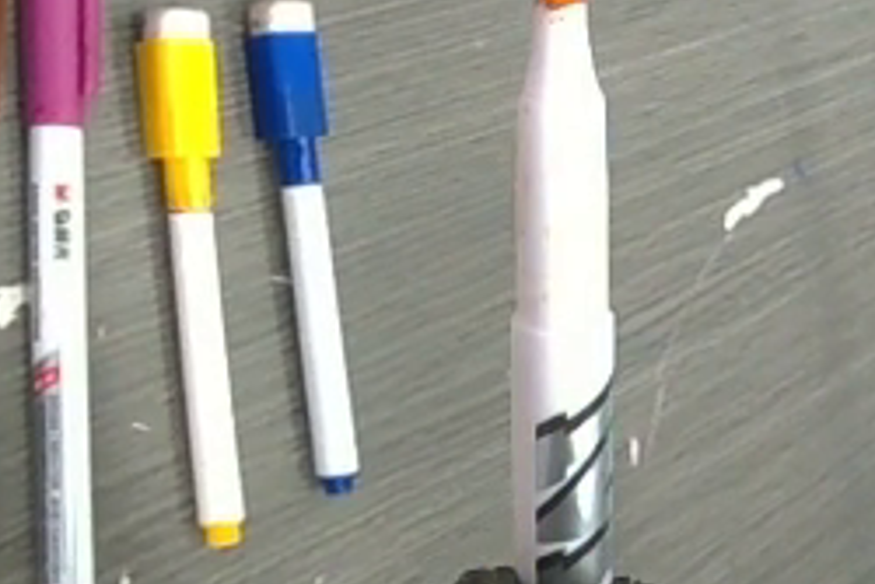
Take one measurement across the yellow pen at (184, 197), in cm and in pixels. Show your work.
Real span: about 11.1 cm
Opposite edges: (173, 8), (206, 539)
Span in the image = sqrt((206 - 173)^2 + (539 - 8)^2) = 532 px
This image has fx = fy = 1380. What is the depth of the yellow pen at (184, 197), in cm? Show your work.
Depth = focal length * real span / span in the image = 1380 * 11.1 / 532 = 28.8 cm
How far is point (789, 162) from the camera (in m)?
0.44
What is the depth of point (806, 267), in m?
0.45
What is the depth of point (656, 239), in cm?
39.9
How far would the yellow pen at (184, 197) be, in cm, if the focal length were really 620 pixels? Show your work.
Depth = focal length * real span / span in the image = 620 * 11.1 / 532 = 12.9 cm
